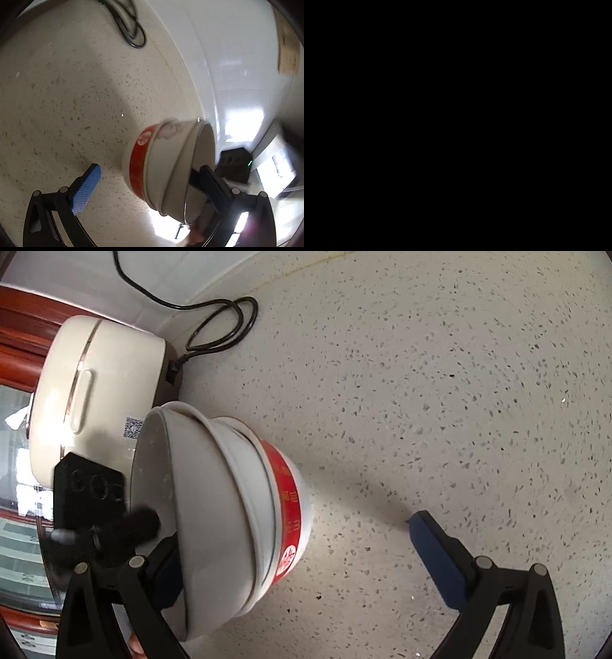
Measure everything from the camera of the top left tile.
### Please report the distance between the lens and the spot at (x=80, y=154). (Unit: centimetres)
9.7 centimetres

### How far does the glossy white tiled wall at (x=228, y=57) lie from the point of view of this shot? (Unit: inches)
7.1 inches

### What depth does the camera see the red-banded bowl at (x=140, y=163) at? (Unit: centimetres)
8.9 centimetres

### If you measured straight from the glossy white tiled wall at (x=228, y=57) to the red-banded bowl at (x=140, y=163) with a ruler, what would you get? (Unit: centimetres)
28.1 centimetres

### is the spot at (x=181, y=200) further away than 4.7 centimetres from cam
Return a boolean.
True

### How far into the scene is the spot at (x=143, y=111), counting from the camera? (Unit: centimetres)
17.8 centimetres

